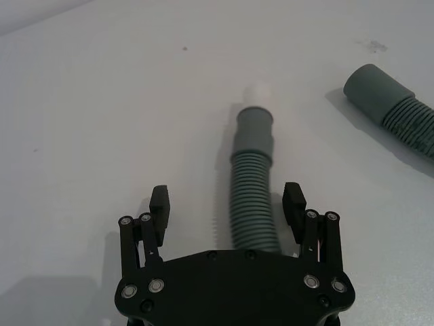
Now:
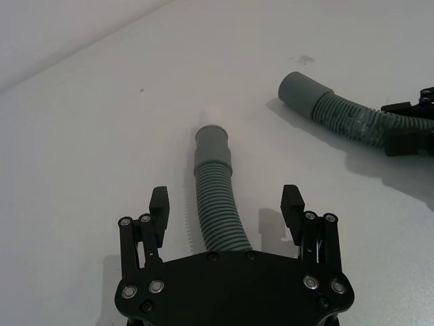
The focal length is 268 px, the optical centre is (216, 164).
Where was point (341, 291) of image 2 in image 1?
on the gripper
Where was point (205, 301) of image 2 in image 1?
on the gripper
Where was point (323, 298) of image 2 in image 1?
on the gripper
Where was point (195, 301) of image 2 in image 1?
on the gripper
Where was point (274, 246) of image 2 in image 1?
hidden
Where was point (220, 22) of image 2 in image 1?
out of view
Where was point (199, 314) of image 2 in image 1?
on the gripper
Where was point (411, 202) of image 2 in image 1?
out of view
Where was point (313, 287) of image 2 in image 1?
on the gripper
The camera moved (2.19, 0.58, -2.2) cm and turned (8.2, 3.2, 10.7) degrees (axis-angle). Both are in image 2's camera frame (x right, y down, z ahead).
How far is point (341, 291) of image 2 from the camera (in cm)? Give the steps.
Same point in image 1: it moves with the camera, so can't triangulate
Depth by eye ≈ 9.2 cm
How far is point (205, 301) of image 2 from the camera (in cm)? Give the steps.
Same point in image 1: it moves with the camera, so can't triangulate
Depth by eye ≈ 8.6 cm
